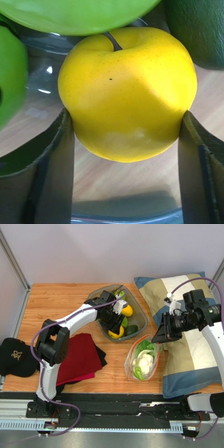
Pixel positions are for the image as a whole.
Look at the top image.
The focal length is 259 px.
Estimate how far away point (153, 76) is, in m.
0.119
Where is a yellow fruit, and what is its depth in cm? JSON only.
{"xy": [128, 95], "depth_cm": 11.8}
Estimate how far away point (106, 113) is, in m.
0.120
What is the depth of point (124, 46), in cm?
12.9
